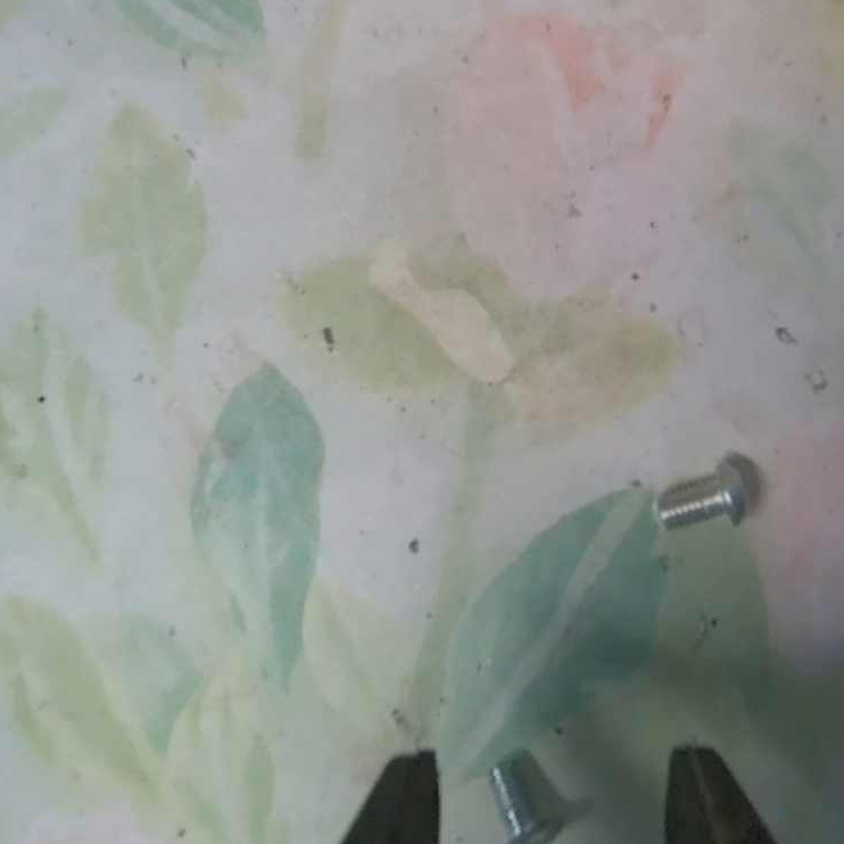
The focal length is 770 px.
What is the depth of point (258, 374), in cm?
13.3
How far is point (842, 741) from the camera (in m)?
0.121
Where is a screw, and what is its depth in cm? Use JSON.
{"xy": [716, 494], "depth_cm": 12.5}
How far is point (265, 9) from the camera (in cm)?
13.8
